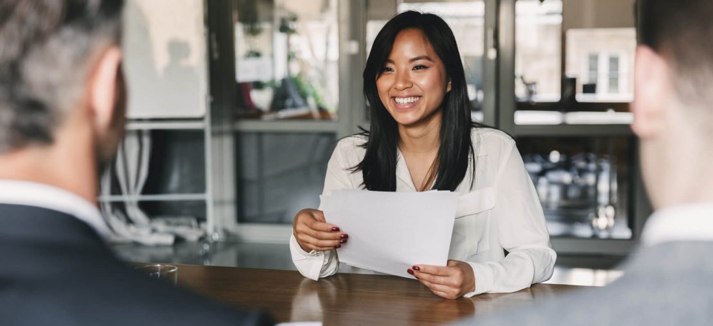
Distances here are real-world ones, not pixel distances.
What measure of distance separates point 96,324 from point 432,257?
986 millimetres

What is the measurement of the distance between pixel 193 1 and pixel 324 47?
3.02 feet

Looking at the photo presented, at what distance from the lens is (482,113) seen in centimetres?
455

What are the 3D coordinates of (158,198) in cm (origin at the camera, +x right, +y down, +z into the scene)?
(-136, 25, 472)

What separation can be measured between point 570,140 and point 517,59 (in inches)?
27.1

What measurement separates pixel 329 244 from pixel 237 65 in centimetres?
352

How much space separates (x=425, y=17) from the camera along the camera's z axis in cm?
191

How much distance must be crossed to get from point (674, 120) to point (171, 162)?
4.87m

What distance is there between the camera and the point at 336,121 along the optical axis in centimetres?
472

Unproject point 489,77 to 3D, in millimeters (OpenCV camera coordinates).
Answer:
(865, -555, 4469)

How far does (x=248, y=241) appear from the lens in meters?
4.90

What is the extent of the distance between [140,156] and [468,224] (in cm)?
363

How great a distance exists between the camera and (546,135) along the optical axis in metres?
4.54

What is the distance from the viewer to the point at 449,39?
190 centimetres

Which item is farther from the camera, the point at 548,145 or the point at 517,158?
the point at 548,145

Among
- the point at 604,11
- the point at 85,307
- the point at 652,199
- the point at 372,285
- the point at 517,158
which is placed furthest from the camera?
the point at 604,11

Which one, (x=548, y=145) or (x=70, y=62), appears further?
(x=548, y=145)

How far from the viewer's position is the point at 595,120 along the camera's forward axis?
4.56 m

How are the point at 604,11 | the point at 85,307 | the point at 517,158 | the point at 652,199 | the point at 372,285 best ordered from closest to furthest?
the point at 85,307 < the point at 652,199 < the point at 372,285 < the point at 517,158 < the point at 604,11

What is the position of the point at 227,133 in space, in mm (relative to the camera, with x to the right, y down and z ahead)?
(-924, -213, 4891)

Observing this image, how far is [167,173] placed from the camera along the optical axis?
512 cm

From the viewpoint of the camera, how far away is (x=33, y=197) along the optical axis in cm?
51

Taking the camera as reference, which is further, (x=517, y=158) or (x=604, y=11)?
(x=604, y=11)
